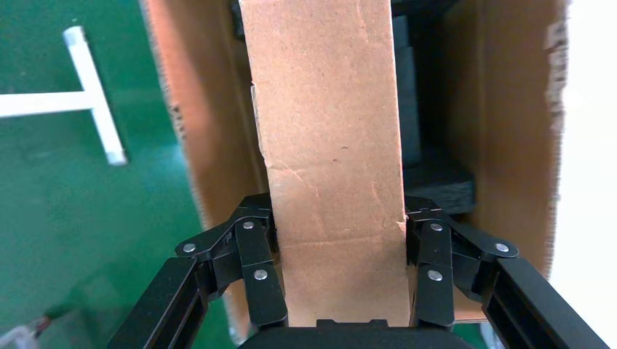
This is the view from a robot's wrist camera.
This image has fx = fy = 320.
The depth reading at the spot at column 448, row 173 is 44 cm.
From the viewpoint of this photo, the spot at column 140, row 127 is 89 cm away.
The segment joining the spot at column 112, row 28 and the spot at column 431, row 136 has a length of 80 cm.
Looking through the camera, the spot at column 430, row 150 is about 53 cm away.
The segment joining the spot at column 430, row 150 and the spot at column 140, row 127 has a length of 78 cm.
